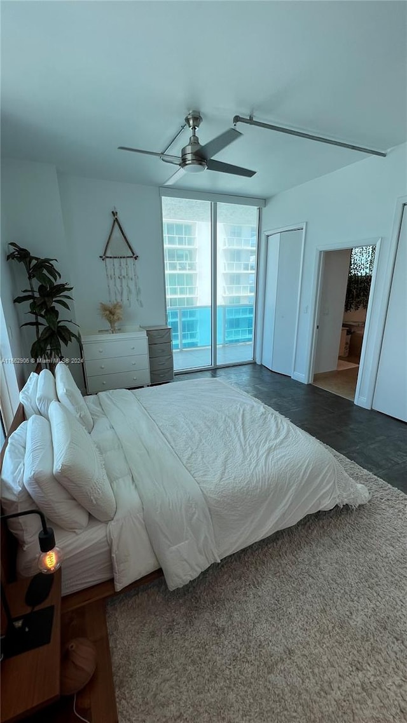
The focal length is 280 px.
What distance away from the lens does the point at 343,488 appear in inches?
77.2

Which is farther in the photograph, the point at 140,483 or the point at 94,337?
the point at 94,337

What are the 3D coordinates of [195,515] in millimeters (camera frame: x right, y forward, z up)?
(-41, 1462, -798)

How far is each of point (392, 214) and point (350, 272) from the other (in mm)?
2941

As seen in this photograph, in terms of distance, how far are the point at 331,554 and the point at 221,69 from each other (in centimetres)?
313

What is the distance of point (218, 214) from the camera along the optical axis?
473cm

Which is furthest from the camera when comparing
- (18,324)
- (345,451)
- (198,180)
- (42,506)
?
(198,180)

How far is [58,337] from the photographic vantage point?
332 centimetres

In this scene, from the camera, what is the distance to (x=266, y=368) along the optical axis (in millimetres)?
5301

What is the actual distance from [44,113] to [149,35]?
124 centimetres

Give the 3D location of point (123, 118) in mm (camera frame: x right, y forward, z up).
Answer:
(-674, 2365, 2037)

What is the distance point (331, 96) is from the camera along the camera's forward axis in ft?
6.88

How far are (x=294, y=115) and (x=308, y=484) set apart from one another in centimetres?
287

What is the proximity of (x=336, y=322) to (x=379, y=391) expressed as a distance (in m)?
1.59

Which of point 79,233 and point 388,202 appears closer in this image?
point 388,202

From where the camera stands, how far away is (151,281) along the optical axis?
4.45 meters

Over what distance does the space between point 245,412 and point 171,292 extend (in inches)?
119

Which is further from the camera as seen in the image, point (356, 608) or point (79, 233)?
point (79, 233)

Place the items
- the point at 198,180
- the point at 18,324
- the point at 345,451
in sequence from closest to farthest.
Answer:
1. the point at 345,451
2. the point at 18,324
3. the point at 198,180

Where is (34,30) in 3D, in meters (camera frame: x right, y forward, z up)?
(-0.91, 1.52, 1.78)

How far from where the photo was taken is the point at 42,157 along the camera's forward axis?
3.12 metres

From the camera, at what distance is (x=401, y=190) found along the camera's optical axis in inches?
116

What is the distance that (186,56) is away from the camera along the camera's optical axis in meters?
1.71
